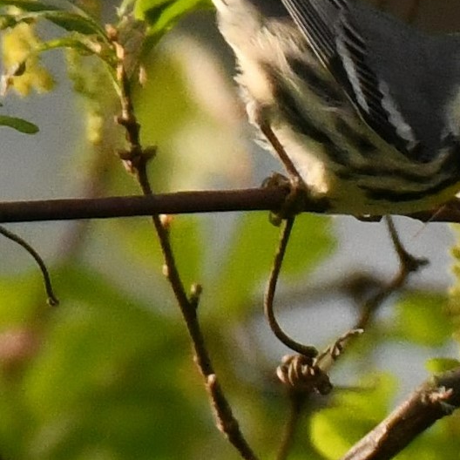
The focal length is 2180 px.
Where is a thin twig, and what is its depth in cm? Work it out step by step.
Position in the image: (271, 294)
Opposite edges: (283, 220), (288, 348)
Size in the image = sqrt((288 - 283)^2 + (348 - 220)^2) = 128 px
Actual size: about 2.7 cm
Distance = focal length * actual size / size in the image = 2180 * 2.7 / 128 = 46.0 cm
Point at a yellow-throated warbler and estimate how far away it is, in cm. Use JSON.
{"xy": [359, 72], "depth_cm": 59.0}
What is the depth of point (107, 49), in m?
0.43
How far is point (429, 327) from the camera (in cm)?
54.0
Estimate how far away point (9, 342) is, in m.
0.58
